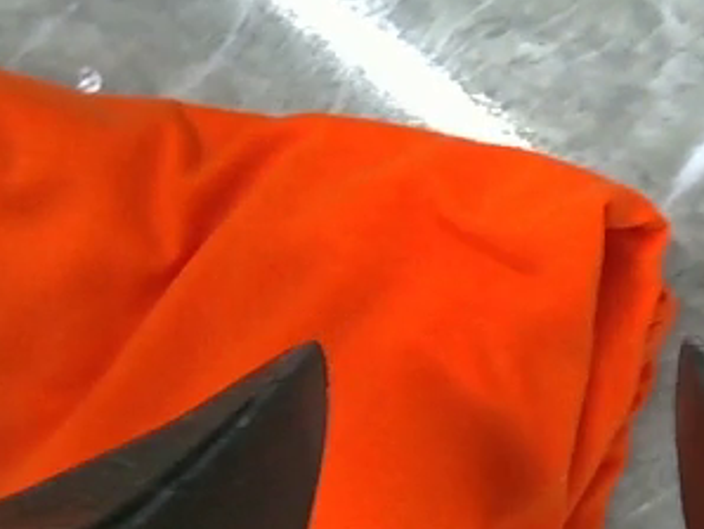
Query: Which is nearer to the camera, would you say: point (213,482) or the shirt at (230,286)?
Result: The closer one is point (213,482).
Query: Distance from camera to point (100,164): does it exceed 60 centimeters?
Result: No
